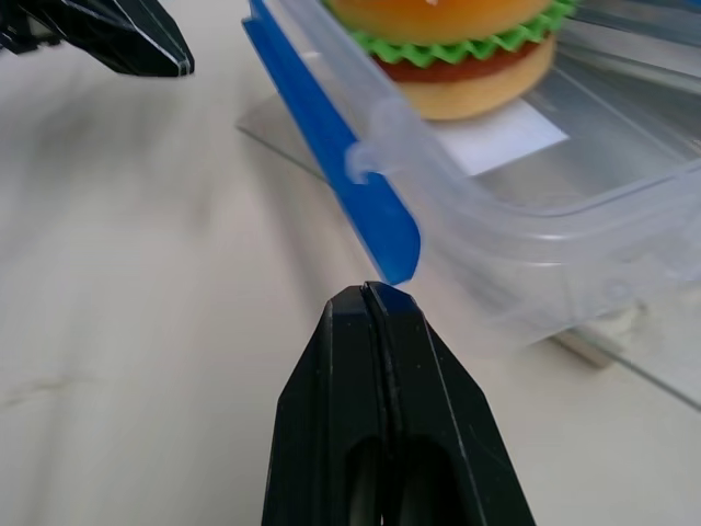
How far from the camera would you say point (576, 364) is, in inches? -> Point (576, 364) sits about 5.4 in away.
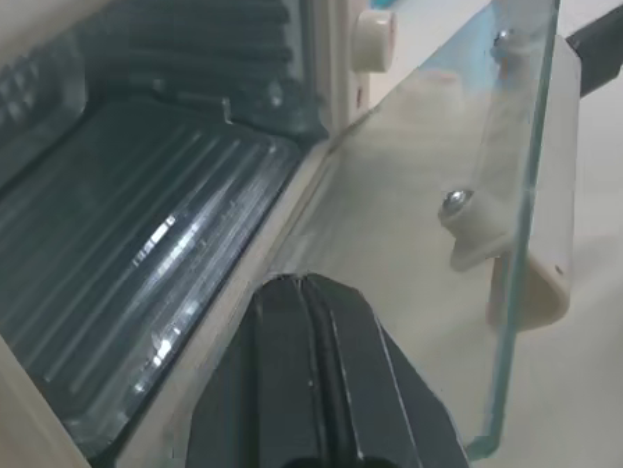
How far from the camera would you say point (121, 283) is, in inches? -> Point (121, 283) sits about 9.6 in away.
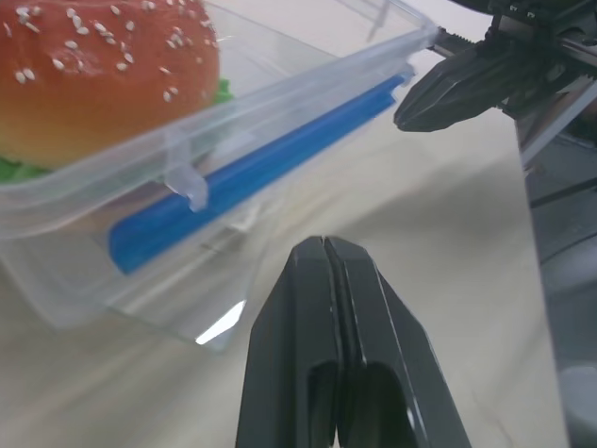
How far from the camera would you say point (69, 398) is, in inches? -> Point (69, 398) sits about 4.8 in away.
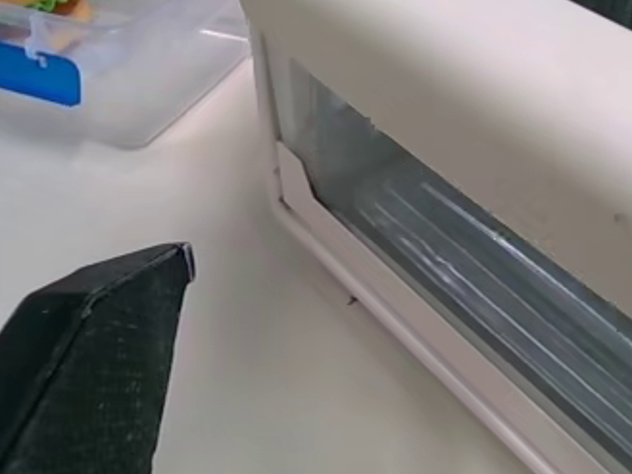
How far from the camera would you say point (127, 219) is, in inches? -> Point (127, 219) sits about 13.0 in away.
